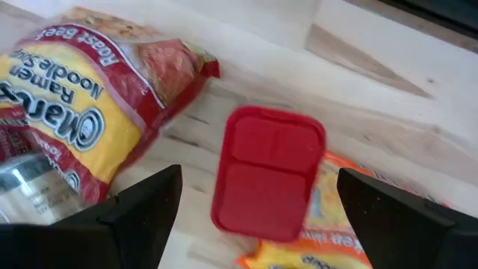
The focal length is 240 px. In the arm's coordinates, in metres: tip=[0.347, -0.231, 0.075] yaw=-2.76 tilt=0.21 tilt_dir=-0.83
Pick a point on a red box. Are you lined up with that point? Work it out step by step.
Red box: pixel (267, 173)
Spot straight below the gripper: (262, 172)
Gap right in the picture ≈ 0.002 m
Gap up in the picture ≈ -0.001 m
Picture right, in the arm's axes = (cos(yaw), sin(yaw)) = (cos(-2.76), sin(-2.76)) = (-0.928, -0.372)
Picture up, in the arm's axes = (-sin(yaw), cos(yaw)) = (0.372, -0.928)
Move = gap right × picture right + gap up × picture up = 0.002 × (-0.928, -0.372) + (-0.001) × (0.372, -0.928) = (-0.002, 0.000) m
Target = tip + move = (0.347, -0.231) + (-0.002, 0.000) = (0.345, -0.231) m
Distance to move = √((-0.002)² + 0.000²) = 0.002 m
Lined up (within 0.02 m)? 0.002 < 0.02, so yes
